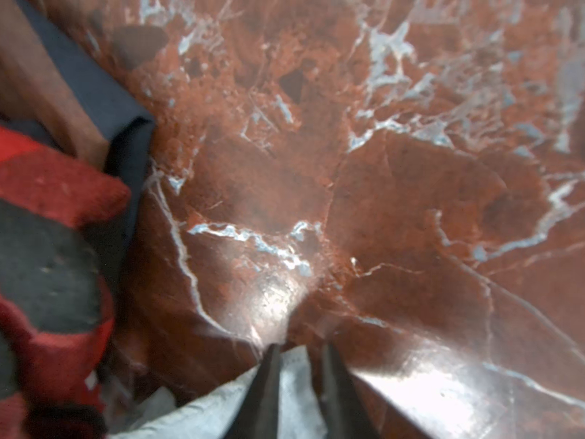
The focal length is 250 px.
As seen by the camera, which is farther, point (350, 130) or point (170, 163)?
point (170, 163)

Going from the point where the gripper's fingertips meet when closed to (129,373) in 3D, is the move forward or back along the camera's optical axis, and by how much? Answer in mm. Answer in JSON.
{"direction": "forward", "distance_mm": 53}

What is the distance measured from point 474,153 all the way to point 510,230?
2.3 cm

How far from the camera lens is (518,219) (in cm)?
6.6

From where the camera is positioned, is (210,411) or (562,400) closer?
(562,400)

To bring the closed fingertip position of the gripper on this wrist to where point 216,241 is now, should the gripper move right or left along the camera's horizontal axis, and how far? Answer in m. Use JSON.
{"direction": "left", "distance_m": 0.035}

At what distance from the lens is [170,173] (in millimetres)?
106

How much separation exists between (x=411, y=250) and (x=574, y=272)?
0.041m

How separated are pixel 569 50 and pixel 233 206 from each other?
0.341ft

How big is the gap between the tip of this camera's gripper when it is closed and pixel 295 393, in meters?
0.015

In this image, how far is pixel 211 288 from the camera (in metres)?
0.111

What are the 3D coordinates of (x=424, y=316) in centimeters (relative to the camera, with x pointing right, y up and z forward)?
(4.4, -3.0, 8.1)

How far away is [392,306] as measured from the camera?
3.30 inches

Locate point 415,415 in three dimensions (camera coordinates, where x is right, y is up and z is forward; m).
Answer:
(0.045, -0.067, 0.089)

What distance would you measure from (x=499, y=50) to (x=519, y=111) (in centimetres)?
1.5

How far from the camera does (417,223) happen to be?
7.5cm

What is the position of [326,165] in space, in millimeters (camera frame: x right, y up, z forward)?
(11, 17, 82)

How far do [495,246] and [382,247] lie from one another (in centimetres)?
3.1

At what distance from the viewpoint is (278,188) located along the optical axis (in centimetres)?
9.0

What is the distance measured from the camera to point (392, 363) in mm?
88

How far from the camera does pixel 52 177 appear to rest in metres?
0.074

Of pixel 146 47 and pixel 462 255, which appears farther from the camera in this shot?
pixel 146 47

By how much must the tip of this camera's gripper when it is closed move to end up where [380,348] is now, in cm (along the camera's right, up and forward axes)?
(2.9, 0.7, -0.6)

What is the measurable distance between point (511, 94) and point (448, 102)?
14mm

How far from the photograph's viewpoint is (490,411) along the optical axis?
7.9 cm
